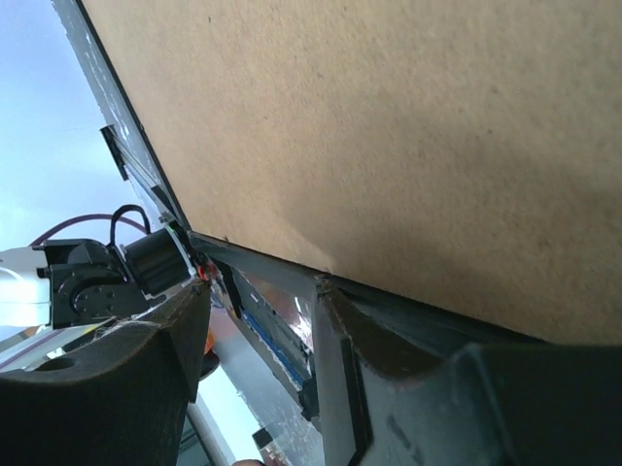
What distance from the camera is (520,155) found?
7.1 cm

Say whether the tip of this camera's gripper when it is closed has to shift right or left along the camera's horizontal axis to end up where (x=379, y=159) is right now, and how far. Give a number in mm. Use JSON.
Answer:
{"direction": "right", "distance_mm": 35}

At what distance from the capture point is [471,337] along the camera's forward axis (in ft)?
0.322

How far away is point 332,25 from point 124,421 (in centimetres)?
8.8

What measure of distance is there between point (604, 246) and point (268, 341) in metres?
0.309

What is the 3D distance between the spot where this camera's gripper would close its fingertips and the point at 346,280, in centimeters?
3.2

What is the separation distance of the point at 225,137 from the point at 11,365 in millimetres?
726

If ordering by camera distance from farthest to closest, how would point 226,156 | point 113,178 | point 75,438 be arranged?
point 113,178, point 226,156, point 75,438

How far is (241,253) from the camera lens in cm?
25.4

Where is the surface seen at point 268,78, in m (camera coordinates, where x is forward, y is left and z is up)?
(0.128, 0.013, 0.047)

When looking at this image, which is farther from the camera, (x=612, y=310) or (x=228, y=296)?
(x=228, y=296)

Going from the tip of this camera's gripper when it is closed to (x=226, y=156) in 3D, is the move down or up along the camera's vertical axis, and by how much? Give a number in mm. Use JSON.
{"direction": "up", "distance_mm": 55}

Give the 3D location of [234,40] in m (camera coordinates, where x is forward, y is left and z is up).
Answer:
(0.135, 0.025, 0.062)

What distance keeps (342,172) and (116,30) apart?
8.65 inches

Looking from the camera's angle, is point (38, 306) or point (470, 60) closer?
point (470, 60)

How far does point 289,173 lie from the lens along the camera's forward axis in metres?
0.148

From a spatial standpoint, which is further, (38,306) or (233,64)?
(38,306)

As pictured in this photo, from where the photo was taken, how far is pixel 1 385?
0.039m

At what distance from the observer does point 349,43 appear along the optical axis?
9.1 centimetres

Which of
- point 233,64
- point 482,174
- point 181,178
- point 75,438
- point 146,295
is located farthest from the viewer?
point 146,295

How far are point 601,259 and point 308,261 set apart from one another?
0.116 m

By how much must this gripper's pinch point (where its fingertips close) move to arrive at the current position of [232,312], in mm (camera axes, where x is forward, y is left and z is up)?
(283, 63, -63)

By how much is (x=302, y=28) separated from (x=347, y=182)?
1.61 inches

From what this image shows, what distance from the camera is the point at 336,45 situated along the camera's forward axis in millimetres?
96

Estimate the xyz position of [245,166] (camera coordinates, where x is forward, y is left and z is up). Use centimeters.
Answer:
(18.3, 2.9, 2.9)

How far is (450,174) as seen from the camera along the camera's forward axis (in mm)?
85

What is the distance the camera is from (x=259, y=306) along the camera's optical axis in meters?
0.327
